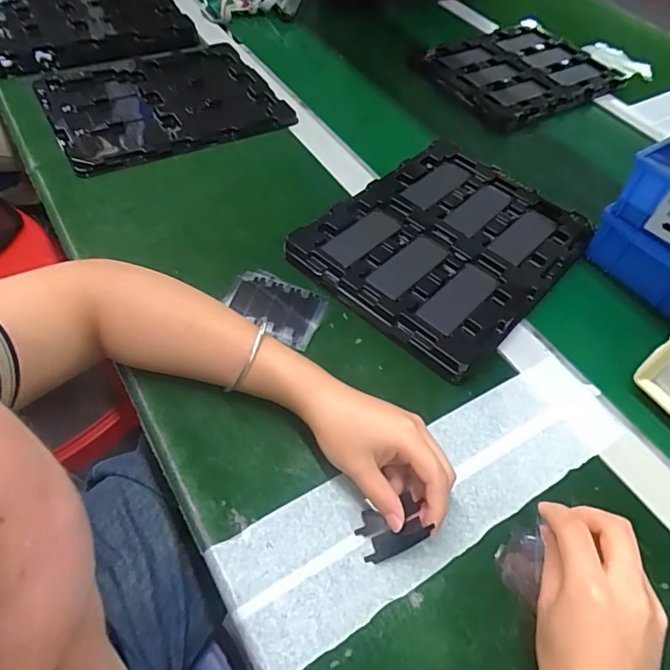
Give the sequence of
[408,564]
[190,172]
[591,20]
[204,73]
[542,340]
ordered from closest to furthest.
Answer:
[408,564]
[542,340]
[190,172]
[204,73]
[591,20]

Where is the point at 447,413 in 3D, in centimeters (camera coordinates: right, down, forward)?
(9.4, 6.6, 41.8)

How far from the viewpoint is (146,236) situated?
1.664 ft

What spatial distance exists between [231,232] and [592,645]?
0.45m

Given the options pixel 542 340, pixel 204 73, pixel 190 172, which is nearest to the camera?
pixel 542 340

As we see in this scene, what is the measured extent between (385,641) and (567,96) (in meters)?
0.77

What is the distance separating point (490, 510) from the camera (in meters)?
0.37

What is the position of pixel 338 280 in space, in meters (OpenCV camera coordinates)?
(0.004, -0.051, 0.470)

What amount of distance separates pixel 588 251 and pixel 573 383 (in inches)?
6.46

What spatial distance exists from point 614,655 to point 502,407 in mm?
199

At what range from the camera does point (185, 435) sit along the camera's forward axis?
0.38m

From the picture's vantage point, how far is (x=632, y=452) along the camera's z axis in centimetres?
41.1

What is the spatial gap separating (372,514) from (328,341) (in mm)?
158

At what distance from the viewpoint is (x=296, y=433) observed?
1.284 ft

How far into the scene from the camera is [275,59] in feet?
2.87

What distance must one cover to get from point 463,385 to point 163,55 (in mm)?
636

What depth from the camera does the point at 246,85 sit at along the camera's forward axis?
0.69 m

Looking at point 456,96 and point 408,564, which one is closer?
point 408,564

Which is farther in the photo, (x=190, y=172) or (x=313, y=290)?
(x=190, y=172)

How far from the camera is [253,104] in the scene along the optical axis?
66.9cm

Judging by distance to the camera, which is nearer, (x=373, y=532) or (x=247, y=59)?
(x=373, y=532)

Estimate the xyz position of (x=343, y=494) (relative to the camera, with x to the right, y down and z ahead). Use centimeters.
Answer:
(0.7, 11.8, 36.9)

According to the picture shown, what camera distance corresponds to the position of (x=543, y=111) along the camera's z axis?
736 mm
